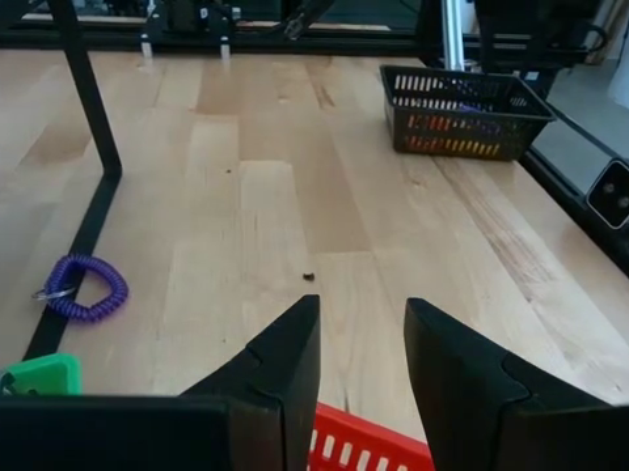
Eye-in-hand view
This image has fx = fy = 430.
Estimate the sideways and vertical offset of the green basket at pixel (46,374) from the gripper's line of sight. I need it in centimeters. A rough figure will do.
12 cm to the left / 5 cm down
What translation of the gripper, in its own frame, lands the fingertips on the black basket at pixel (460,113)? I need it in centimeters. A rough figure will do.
12 cm to the right / 3 cm up / 31 cm forward
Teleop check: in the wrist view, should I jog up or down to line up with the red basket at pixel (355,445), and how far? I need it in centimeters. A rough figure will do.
7 cm down
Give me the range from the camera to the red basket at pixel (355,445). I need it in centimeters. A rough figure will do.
16 cm
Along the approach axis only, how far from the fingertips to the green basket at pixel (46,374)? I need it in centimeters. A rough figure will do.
4 cm
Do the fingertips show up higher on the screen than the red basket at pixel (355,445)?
yes
